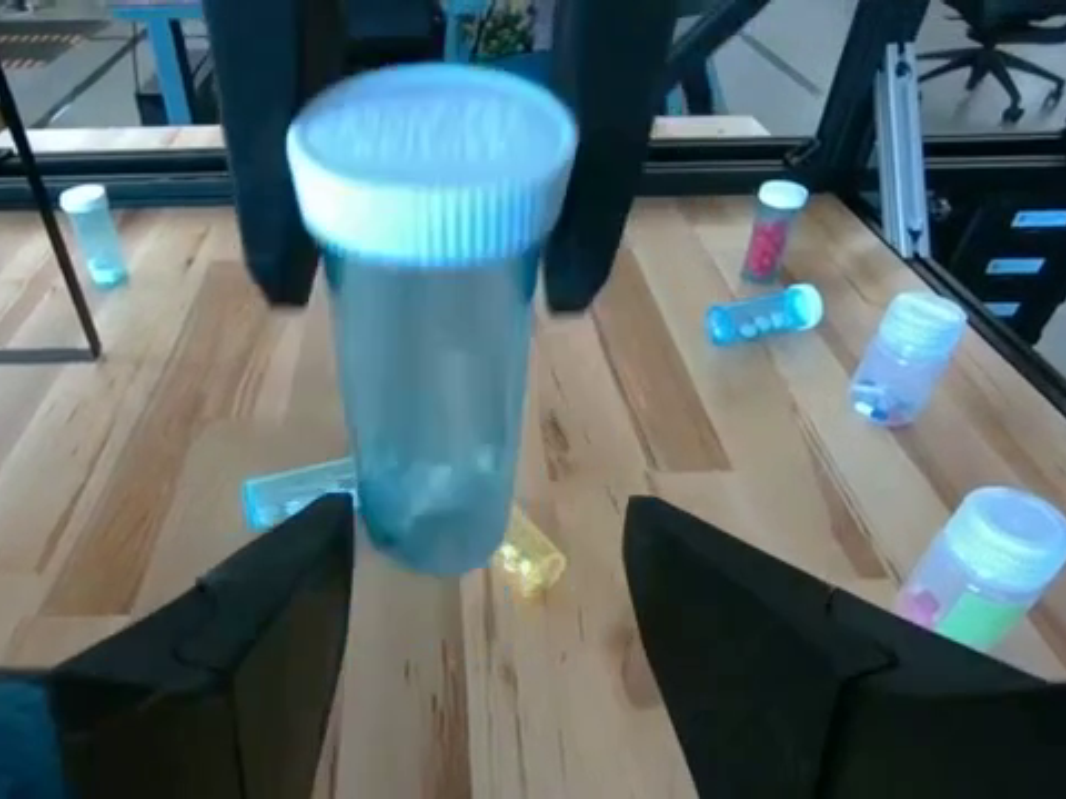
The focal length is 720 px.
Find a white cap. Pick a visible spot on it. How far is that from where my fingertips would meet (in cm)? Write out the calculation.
Where the fingertips would meet: pixel (504, 531), depth ≈ 11.0 cm
White cap: pixel (416, 180), depth ≈ 7.7 cm
Ahead = object depth − fingertip depth = 7.7 − 11.0 = -3.3 cm
Right of the fingertips ≈ -1.2 cm
Down from the fingertips ≈ -4.3 cm
Distance = √(ahead² + right² + down²) = √((-3.3)² + (-1.2)² + (-4.3)²) = 5.6 cm
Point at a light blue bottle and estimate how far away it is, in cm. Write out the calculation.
Position in the image: (85, 198)
Edge pixels: (80, 187), (110, 287)
Apparent span = √((110 − 80)² + (287 − 187)²) = 104 px
Real span ≈ 6.6 cm
Depth = focal length × real span / apparent span = 720 × 6.6 / 104 = 45.7 cm
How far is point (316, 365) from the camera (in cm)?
41.1
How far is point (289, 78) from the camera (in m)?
0.093
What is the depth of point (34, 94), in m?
3.290
